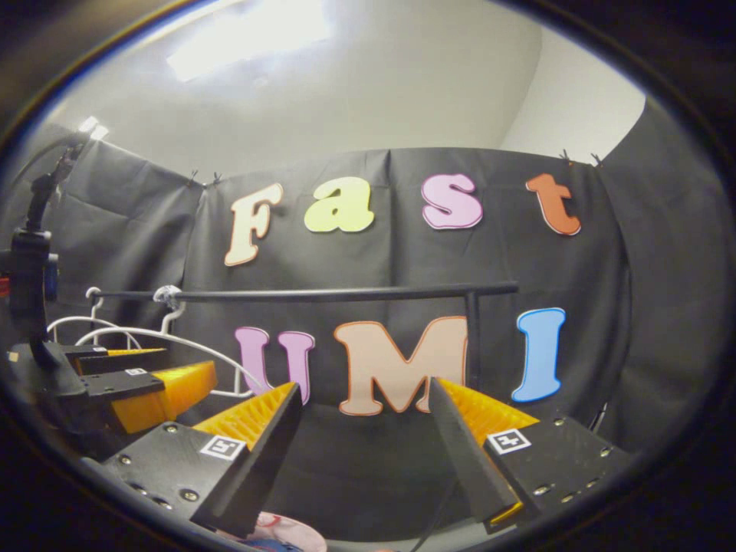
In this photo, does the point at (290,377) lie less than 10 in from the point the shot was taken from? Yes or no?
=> No
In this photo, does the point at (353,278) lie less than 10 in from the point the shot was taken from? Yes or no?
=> No
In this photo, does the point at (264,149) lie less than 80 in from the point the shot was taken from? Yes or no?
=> Yes
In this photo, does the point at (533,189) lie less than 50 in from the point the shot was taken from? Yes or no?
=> Yes
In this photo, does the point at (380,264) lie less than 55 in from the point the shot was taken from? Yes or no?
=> Yes
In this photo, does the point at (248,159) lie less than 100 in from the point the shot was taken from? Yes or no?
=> Yes
